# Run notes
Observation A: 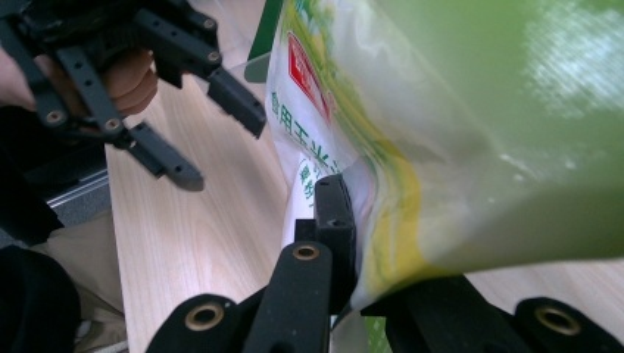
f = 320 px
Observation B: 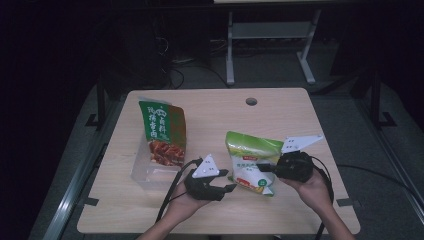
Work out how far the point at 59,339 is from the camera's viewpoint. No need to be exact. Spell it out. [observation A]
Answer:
Twenty-nine centimetres
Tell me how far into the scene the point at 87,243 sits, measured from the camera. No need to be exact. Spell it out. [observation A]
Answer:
Thirty-six centimetres
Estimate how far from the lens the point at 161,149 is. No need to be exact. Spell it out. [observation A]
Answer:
Fifteen centimetres
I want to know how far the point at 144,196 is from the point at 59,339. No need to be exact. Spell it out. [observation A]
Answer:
Fifteen centimetres
